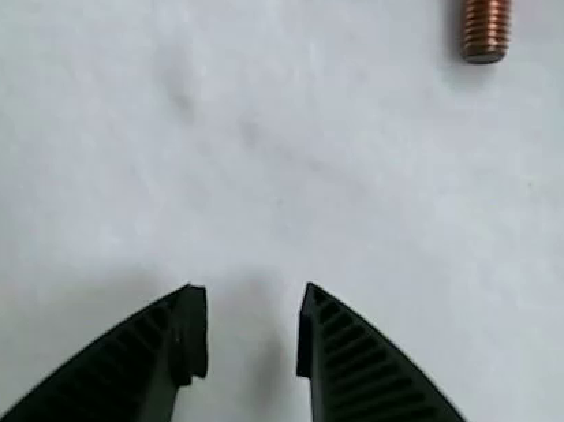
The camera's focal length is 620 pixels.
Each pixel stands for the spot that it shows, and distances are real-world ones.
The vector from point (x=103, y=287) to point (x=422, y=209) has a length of 3 in.
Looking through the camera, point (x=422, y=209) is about 5 in away.
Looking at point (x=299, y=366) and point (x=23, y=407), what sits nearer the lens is point (x=23, y=407).
